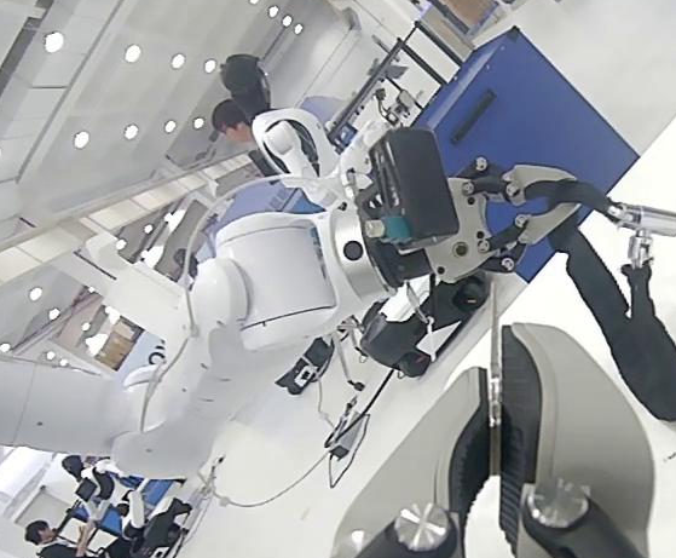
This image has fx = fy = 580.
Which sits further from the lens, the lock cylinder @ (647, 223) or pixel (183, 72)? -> pixel (183, 72)
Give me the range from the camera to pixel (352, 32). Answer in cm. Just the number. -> 649.2
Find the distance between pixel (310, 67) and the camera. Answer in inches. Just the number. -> 257.0
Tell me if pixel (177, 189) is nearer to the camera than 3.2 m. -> No
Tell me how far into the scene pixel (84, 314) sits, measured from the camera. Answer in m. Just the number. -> 6.288
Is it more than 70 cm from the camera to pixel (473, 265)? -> No
